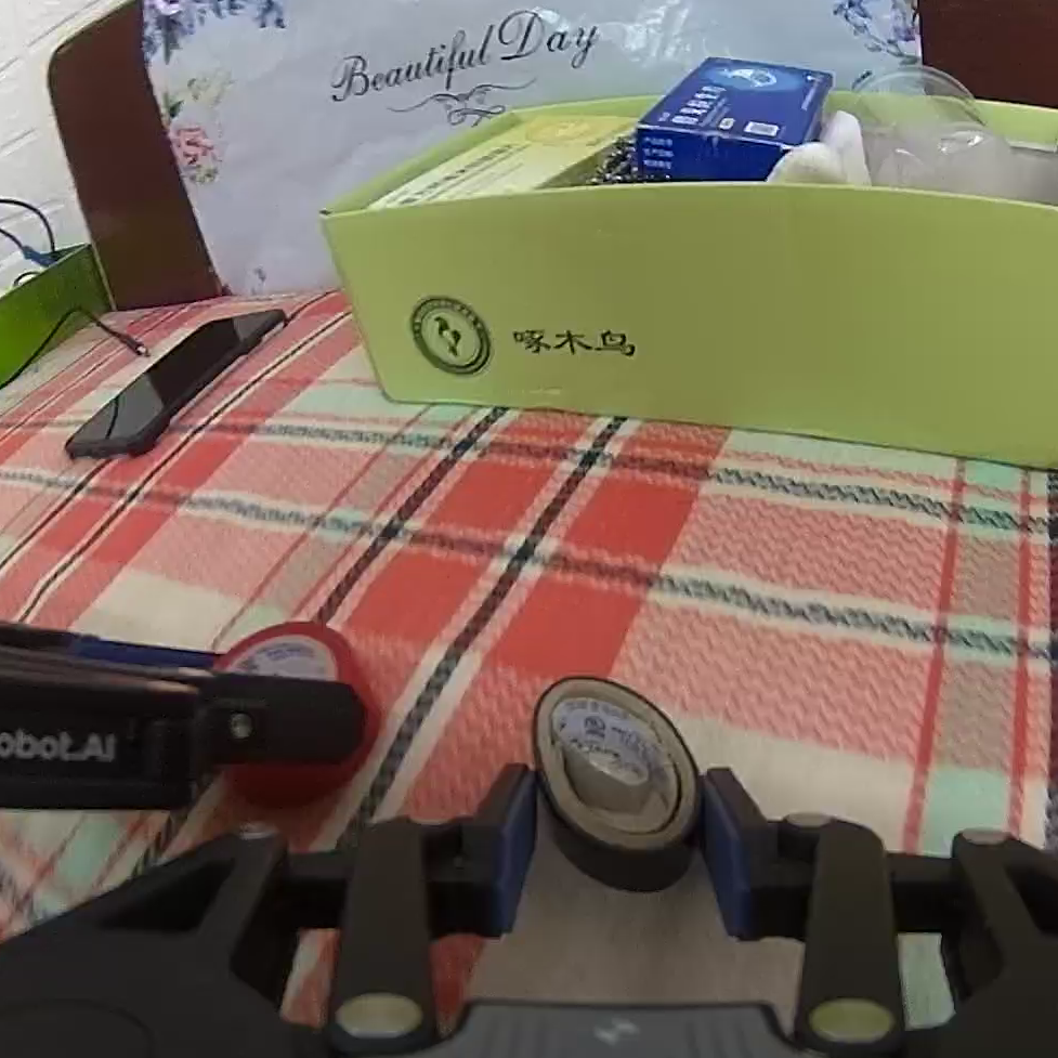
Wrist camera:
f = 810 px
- Using the wrist camera's axes, express the position of the black tape roll @ [614, 765] relative to the green box @ [915, 319] as left/right, up/down and forward/back distances.
[A] left: 9 cm, down: 11 cm and back: 8 cm
[B] left: 9 cm, up: 11 cm and back: 8 cm
[C] right: 9 cm, up: 11 cm and back: 8 cm
[D] right: 9 cm, down: 11 cm and back: 8 cm
- A
- From the camera's point of view, does the green box @ [915, 319] need to move closer or farther to get to the black phone @ [127, 427]?
[A] closer
[B] farther
- B
- From the camera's viewpoint, does the red roll @ [314, 642] sit closer or farther than the black phone @ [127, 427]?
[A] farther
[B] closer
- B
- Imagine someone sliding the black tape roll @ [614, 765] over to the black phone @ [127, 427]. Right or left, in the image?
[A] right
[B] left
- B
- Horizontal centring check: should the red roll @ [314, 642] move left or right, with the camera held still?
[A] right
[B] left
- A
